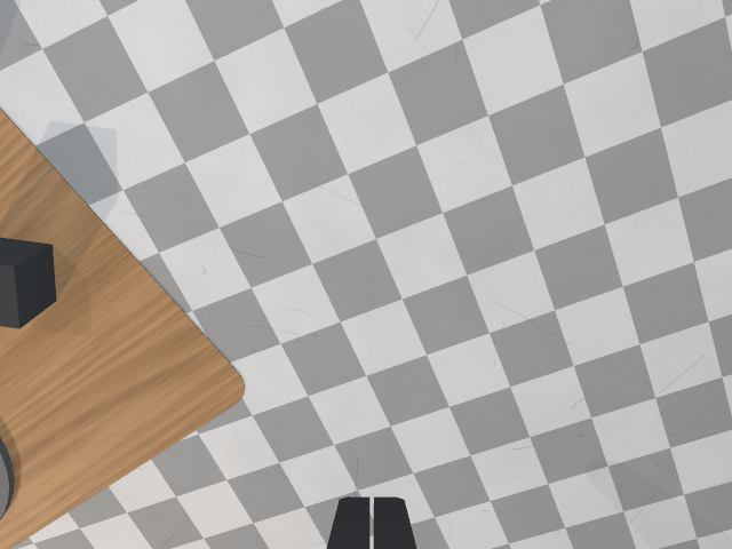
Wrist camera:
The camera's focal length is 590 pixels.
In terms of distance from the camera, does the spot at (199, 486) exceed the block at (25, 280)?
yes
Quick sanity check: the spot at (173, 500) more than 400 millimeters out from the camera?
no
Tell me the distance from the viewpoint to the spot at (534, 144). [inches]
8.0 inches
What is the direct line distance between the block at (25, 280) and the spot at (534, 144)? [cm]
18.5 centimeters
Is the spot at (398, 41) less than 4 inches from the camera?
no
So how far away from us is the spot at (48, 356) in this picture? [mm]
240 millimeters
